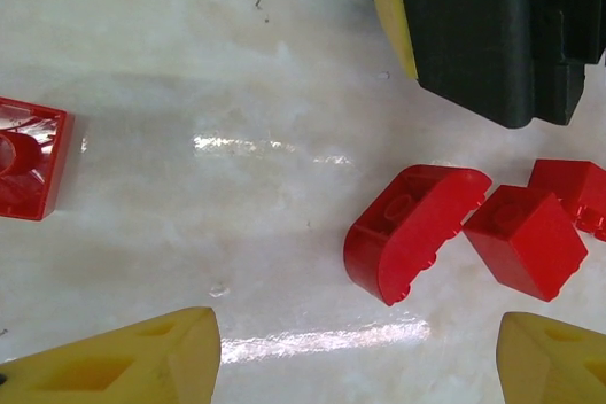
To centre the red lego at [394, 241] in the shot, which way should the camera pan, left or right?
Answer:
right
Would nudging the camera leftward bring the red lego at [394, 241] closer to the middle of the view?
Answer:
no
